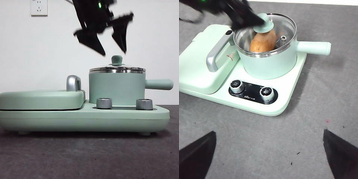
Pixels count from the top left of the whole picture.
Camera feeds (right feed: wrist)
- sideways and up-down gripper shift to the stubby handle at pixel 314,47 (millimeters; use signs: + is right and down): (106, -21)
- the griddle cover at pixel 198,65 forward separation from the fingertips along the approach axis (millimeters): 378
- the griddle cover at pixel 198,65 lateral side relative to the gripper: left
